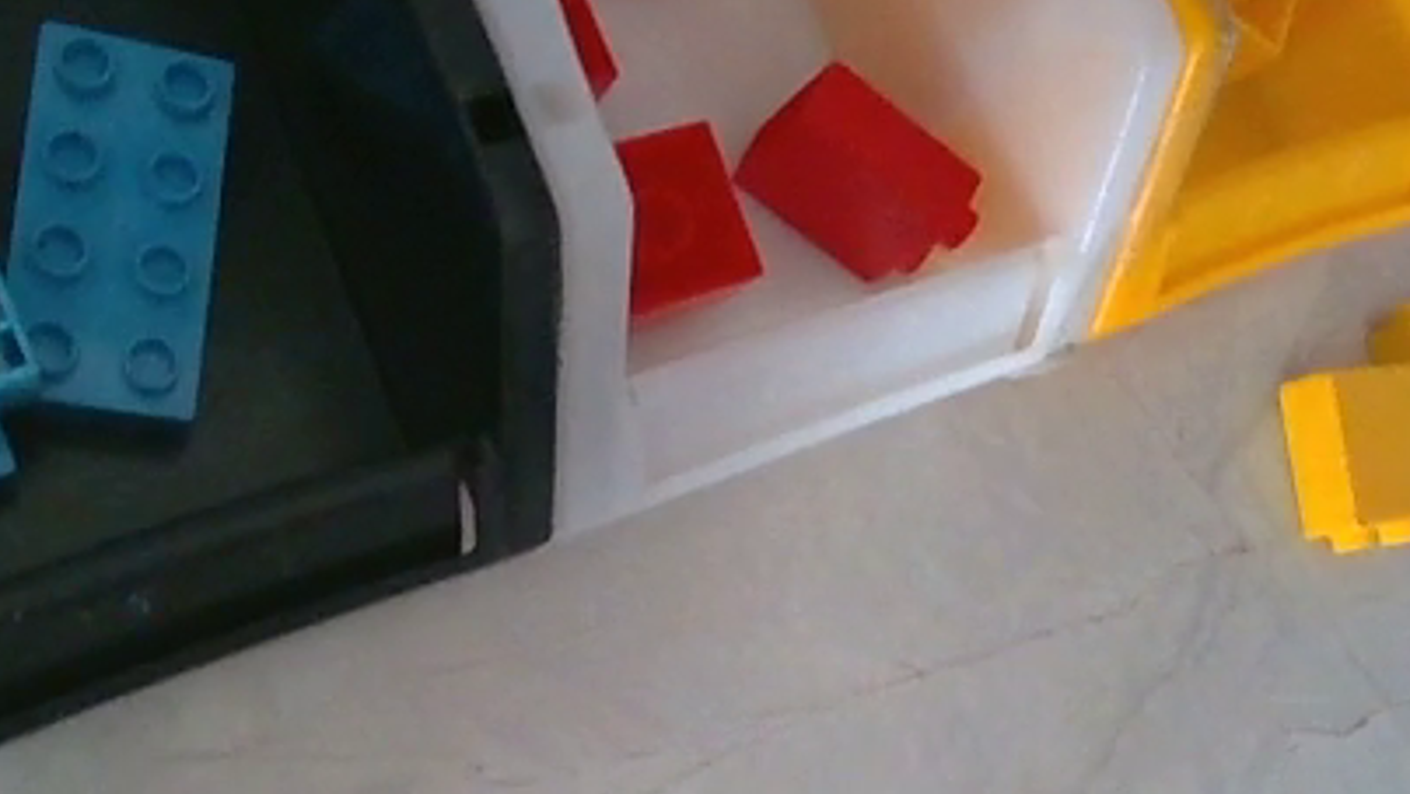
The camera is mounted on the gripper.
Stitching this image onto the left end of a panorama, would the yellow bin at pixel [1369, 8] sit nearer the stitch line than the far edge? yes
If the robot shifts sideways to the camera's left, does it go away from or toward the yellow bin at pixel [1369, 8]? away from
